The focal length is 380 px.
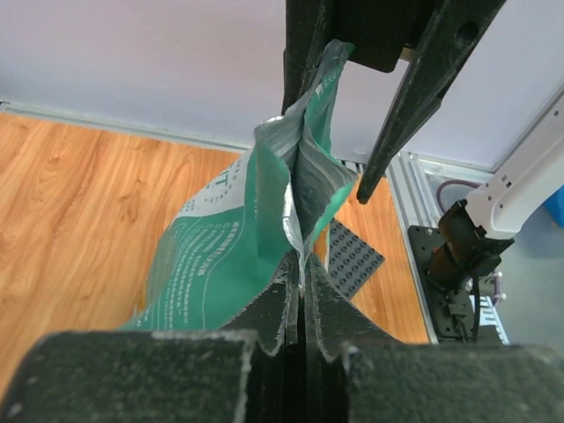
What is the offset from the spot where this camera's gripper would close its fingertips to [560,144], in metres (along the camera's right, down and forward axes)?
(0.282, -0.088, 0.228)

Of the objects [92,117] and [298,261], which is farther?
[92,117]

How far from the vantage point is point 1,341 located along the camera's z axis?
41.0 cm

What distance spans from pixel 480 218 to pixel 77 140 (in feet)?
1.990

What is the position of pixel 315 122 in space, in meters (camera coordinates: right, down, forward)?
(0.015, -0.039, 0.168)

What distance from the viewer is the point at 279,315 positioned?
0.087 m

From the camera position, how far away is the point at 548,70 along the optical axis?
0.657 meters

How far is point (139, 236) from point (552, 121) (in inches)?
20.43

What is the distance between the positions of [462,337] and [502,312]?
10.6cm

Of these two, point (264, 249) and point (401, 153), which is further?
point (401, 153)

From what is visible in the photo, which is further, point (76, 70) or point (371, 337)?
point (76, 70)

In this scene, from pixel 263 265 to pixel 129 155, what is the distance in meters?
0.513

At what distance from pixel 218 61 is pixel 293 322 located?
639mm

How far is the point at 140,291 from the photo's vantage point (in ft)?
1.569

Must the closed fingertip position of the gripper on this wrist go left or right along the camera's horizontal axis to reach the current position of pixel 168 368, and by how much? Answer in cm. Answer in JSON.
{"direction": "left", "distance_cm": 1.8}

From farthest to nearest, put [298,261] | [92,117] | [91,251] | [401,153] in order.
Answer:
[401,153]
[92,117]
[91,251]
[298,261]

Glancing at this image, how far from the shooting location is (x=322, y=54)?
169 mm

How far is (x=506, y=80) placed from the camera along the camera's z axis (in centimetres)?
67.4

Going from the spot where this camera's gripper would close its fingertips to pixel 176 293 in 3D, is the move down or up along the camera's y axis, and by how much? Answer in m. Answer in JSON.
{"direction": "down", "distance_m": 0.022}

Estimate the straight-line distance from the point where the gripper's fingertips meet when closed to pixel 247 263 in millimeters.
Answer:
46

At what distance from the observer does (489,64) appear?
651 mm

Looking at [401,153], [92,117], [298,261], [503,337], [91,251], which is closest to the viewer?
[298,261]

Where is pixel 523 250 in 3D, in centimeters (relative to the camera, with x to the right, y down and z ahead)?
(45.0, 7.3, 67.7)

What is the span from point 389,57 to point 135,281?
411 mm

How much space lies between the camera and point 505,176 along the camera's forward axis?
440mm

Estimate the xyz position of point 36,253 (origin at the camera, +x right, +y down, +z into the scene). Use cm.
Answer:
(-30.0, 5.2, 48.2)

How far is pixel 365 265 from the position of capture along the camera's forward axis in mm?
568
